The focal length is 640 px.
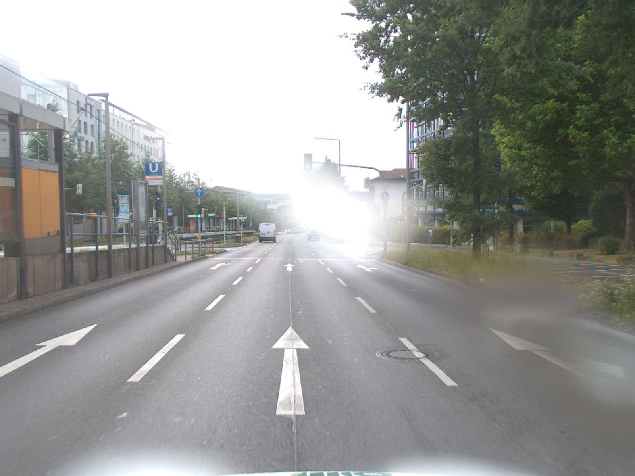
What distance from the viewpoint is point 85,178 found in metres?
77.0

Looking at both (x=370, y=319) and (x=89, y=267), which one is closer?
(x=370, y=319)

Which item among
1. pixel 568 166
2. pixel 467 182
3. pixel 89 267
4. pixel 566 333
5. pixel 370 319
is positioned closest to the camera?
pixel 566 333

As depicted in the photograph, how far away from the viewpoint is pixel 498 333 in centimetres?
988

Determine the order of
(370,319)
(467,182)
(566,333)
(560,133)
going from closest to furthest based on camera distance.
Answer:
(566,333), (370,319), (467,182), (560,133)

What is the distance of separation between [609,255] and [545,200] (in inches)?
707

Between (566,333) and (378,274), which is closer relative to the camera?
(566,333)

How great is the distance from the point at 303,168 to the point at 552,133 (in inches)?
615

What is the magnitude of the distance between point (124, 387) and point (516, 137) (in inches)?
1048

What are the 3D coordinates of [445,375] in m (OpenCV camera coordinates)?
(1.36, 1.40, 6.85)

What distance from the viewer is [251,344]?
27.9 feet

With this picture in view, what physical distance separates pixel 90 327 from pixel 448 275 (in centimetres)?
1328

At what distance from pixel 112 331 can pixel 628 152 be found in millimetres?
20322

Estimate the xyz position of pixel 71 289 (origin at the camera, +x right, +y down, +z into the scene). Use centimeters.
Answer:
(-555, 111, 1440)

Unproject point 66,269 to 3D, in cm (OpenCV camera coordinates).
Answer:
(-582, 70, 1475)

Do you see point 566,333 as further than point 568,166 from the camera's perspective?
No

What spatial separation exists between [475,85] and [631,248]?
1144cm

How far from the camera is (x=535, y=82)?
69.6ft

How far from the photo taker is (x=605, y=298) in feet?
37.1

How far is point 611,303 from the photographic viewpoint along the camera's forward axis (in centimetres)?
1105

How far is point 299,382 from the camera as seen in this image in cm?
657

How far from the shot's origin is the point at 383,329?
1009 cm

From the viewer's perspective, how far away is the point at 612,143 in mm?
23486
